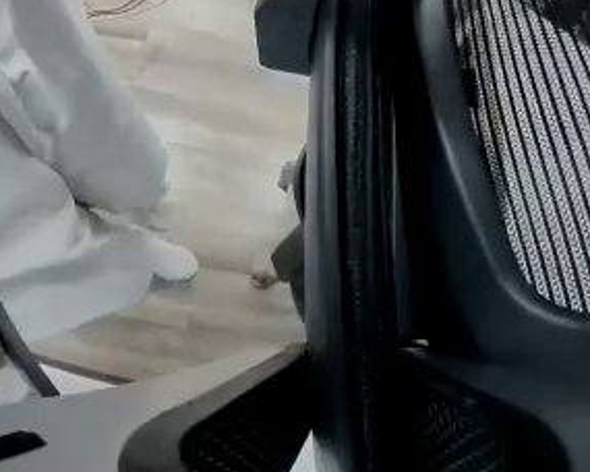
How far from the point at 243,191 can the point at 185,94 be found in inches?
17.01

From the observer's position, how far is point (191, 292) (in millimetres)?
1012

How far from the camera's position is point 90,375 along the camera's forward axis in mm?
925

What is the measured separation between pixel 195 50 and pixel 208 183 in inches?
21.60

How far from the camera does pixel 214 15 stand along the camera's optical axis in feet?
3.673

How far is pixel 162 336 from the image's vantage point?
983mm

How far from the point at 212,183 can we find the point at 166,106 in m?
0.339

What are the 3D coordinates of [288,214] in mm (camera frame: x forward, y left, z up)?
(1094, 23, 75)

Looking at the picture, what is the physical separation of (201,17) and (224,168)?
68.1 cm

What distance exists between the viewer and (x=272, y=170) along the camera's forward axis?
1099 mm

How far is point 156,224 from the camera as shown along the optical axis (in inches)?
40.07

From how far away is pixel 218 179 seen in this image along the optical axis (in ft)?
3.494

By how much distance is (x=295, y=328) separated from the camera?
105.4 cm

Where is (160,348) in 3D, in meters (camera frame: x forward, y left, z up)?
(0.978, 0.430, -0.362)

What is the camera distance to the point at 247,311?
103.4cm

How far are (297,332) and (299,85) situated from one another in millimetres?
921

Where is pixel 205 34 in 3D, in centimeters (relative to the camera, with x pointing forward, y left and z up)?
(110.6, 39.0, 79.9)

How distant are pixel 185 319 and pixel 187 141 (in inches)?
23.39
